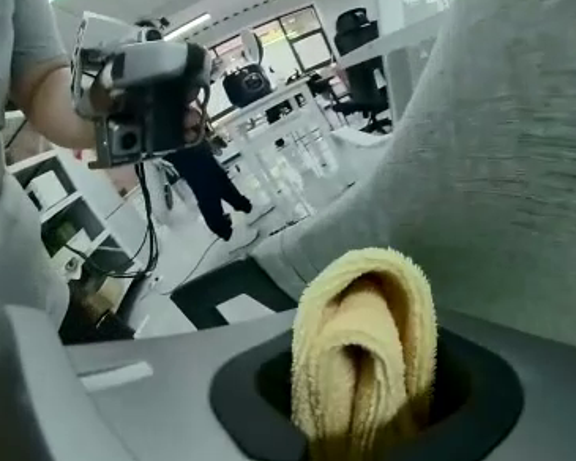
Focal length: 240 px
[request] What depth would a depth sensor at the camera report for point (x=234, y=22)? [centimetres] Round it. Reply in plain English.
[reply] From the viewpoint of this photo, point (x=234, y=22) is 420 cm away.
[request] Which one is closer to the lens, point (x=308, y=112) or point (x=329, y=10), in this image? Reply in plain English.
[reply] When point (x=308, y=112) and point (x=329, y=10) are compared by distance to the camera, the closer is point (x=308, y=112).
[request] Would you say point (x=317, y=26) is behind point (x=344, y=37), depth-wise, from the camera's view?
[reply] yep
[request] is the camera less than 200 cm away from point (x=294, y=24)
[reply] nope
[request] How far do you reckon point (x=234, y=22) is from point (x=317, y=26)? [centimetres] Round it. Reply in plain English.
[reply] Measured in 3D, the distance from point (x=234, y=22) to point (x=317, y=26) is 194 cm.
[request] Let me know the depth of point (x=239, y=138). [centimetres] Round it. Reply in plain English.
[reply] Relative to the camera, point (x=239, y=138) sits at a depth of 139 cm.
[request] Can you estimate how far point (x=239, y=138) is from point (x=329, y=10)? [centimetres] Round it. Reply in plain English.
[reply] The distance separating point (x=329, y=10) and point (x=239, y=138) is roughly 538 cm.
